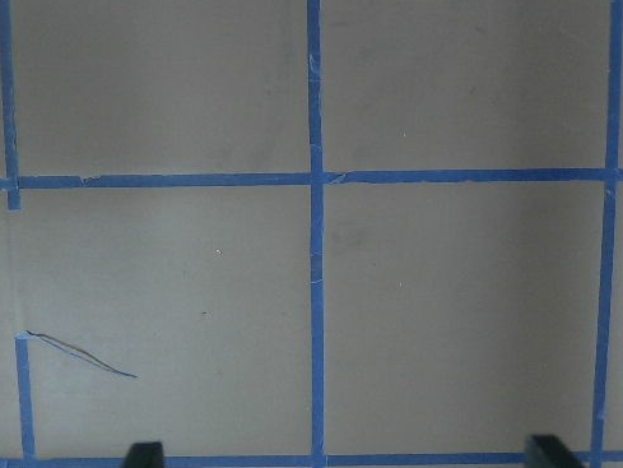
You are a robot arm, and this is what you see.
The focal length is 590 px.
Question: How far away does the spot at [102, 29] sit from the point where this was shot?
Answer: Maybe 46.0 centimetres.

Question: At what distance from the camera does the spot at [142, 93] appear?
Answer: It's roughly 46.6 centimetres from the lens.

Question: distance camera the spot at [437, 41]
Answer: That's 46.8 centimetres.

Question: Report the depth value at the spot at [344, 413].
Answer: The depth is 50.0 centimetres.

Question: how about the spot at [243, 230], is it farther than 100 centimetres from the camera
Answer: no

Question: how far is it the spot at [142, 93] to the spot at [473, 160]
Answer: Best guess: 26.9 centimetres.

